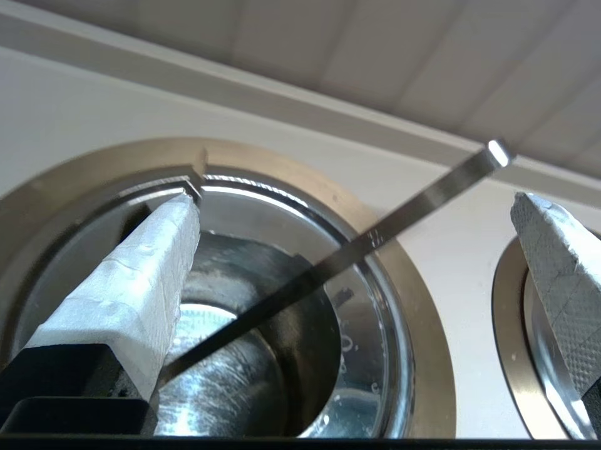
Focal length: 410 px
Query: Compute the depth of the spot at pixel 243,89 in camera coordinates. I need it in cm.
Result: ~34.6 centimetres
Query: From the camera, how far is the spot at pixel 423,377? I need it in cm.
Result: ~26.4 centimetres
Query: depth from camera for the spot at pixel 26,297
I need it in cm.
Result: ~22.0 centimetres
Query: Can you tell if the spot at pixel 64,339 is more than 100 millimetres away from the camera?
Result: no
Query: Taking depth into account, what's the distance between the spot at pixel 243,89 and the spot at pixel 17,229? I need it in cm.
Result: ~19.4 centimetres
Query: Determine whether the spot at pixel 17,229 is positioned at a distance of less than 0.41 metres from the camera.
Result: yes
